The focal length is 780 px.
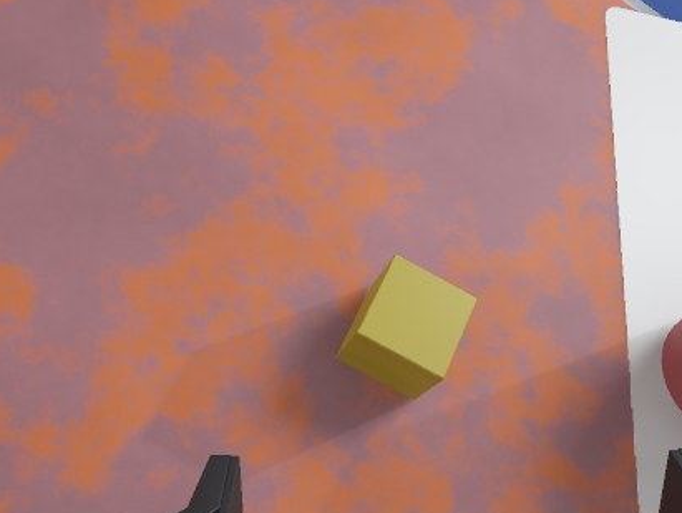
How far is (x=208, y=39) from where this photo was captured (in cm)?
40.1

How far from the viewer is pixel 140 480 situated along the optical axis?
313 millimetres

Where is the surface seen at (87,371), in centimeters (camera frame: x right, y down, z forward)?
(-10.6, 4.8, 32.5)

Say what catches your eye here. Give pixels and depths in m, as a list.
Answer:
- block (407, 329): 0.321 m

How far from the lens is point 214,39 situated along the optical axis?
402mm

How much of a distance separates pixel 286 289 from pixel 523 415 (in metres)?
0.12

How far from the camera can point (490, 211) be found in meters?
0.40

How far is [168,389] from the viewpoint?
329mm

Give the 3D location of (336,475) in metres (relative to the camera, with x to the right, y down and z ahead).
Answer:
(-0.002, 0.093, 0.331)

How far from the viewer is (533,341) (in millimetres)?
377

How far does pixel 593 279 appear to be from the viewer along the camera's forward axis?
398 millimetres

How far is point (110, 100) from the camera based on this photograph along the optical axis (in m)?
0.38
